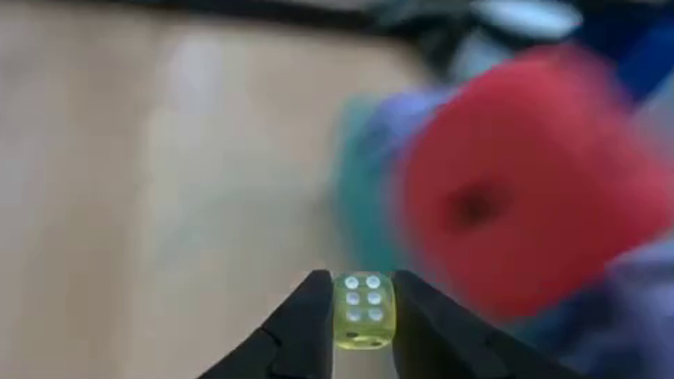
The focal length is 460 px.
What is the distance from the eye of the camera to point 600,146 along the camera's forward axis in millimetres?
140

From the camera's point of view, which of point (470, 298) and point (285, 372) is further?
point (470, 298)

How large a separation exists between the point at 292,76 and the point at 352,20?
0.201 m

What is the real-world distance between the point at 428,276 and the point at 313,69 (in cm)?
32.6

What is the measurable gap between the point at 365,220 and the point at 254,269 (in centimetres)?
7.4

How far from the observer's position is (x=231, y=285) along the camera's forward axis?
233mm

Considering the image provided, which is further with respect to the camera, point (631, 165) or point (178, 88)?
point (178, 88)

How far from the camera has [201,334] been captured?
8.15 inches

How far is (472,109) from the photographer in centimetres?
16.8

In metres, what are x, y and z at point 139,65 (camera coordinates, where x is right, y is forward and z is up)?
(-0.175, 0.398, 0.110)

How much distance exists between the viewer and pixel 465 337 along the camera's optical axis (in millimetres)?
70

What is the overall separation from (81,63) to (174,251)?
0.233 metres

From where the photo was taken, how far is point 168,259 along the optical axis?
0.237m

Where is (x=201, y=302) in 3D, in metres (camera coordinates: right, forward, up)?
(-0.068, 0.221, -0.057)

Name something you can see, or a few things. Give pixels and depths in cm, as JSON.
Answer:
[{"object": "tiny yellow die", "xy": [363, 309], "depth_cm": 10.2}]

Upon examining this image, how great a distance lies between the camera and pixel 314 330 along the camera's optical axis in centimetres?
7.2

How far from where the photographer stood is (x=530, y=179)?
154 mm

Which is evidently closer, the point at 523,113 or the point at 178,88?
the point at 523,113
